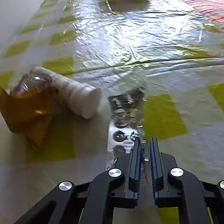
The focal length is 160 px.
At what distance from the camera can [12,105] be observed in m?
0.117

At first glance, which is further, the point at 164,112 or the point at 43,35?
the point at 43,35

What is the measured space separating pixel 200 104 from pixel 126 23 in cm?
24.5

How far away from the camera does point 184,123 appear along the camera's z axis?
0.494 ft

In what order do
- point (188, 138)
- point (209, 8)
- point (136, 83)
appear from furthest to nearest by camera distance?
1. point (209, 8)
2. point (136, 83)
3. point (188, 138)

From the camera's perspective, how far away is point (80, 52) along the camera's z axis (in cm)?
24.2

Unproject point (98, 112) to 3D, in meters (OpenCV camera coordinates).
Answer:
(-0.014, 0.001, 0.168)

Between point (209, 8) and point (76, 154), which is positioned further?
point (209, 8)

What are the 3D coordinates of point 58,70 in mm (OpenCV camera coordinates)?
(-81, -58, 218)

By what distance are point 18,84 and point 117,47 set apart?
16.8 cm

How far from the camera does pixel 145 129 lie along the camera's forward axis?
0.496 feet

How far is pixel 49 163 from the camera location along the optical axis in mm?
137

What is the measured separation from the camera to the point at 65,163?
13.6 cm

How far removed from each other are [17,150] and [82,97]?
0.094 m

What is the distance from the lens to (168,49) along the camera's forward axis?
0.770 feet

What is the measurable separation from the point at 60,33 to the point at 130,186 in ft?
1.072

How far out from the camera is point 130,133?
13.9 cm

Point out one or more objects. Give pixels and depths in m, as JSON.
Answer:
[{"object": "checked table", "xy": [197, 86], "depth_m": 0.180}, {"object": "silver blister pack", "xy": [125, 117], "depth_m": 0.152}, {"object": "crumpled yellow wrapper", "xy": [26, 112], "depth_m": 0.132}, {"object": "white bottle", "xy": [78, 94], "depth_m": 0.146}]
